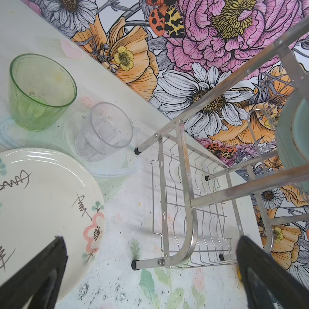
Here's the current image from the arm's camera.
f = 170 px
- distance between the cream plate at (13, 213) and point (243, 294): 61.8 centimetres
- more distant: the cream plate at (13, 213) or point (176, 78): point (176, 78)
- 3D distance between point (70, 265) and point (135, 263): 11.6 centimetres
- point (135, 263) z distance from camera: 32.1 centimetres
